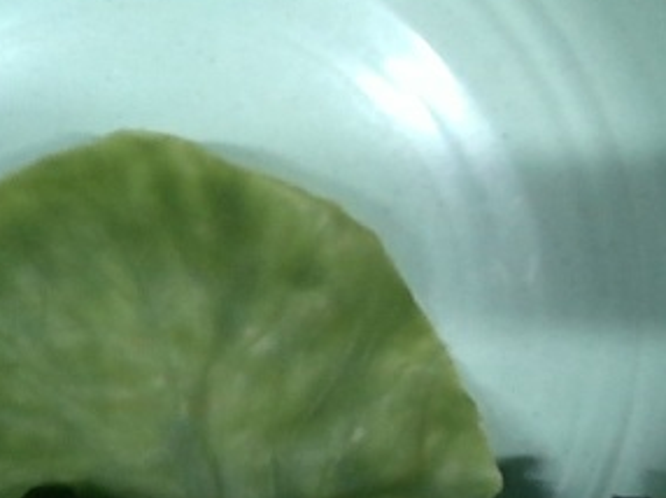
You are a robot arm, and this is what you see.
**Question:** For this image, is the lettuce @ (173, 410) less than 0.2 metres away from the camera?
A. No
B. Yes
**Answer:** B. Yes

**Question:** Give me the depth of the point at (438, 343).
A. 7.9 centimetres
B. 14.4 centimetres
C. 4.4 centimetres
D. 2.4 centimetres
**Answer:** B. 14.4 centimetres

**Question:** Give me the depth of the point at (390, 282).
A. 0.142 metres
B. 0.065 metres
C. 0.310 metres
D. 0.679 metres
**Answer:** A. 0.142 metres

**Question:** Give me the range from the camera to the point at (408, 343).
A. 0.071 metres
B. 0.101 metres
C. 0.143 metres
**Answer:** C. 0.143 metres

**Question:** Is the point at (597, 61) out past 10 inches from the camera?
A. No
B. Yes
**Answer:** A. No

